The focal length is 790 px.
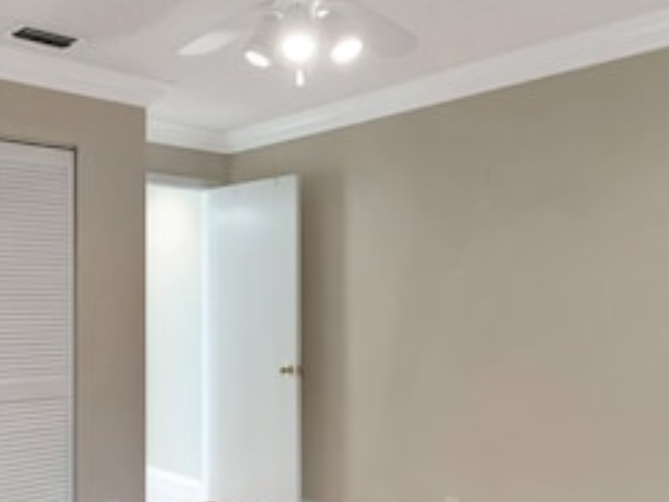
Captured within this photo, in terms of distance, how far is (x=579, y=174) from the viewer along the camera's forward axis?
355 cm

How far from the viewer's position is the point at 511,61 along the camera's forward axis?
12.3 ft

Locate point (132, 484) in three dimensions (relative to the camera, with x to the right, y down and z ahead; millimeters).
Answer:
(-1031, 1189, 3829)

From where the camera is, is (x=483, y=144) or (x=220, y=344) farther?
(x=220, y=344)

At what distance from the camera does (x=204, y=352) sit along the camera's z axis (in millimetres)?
5208

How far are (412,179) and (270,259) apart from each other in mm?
1037

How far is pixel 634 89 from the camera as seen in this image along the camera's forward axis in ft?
11.2

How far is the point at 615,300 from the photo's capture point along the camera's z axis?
3.40 m

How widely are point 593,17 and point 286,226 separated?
80.3 inches

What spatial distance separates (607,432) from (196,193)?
3.23m

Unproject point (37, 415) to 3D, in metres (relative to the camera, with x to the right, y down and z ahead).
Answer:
(-1.40, 0.78, 3.53)

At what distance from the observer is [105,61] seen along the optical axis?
3.65 meters

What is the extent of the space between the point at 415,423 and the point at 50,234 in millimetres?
2072

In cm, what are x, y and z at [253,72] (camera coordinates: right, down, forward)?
(-41, -85, 388)

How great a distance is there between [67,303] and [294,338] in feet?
4.60

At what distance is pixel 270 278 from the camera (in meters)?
4.72

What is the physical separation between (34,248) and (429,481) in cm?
227

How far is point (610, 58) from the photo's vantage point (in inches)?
136

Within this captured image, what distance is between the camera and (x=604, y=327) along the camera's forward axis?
11.2ft

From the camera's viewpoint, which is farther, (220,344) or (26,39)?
(220,344)
